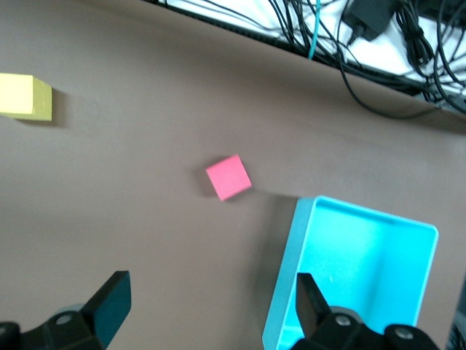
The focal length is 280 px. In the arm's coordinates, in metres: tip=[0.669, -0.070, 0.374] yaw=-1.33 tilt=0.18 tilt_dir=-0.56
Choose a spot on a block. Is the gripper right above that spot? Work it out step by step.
Block: at (228, 176)
Spot straight below the gripper: (201, 209)
Error right in the picture ≈ 0.046 m
Error up in the picture ≈ 0.063 m
Picture right, in the arm's axes = (cos(yaw), sin(yaw)) = (cos(-1.33), sin(-1.33)) = (0.238, -0.971)
Picture up, in the arm's axes = (-sin(yaw), cos(yaw)) = (0.971, 0.238)
Move = error right × picture right + error up × picture up = 0.046 × (0.238, -0.971) + 0.063 × (0.971, 0.238) = (0.072, -0.030) m
Goal = tip + move = (0.669, -0.070) + (0.072, -0.030) = (0.741, -0.100) m
Length of the move = √(0.072² + (-0.030)²) = 0.078 m
Lined up (within 0.02 m)? 0.078 ≥ 0.02, so no
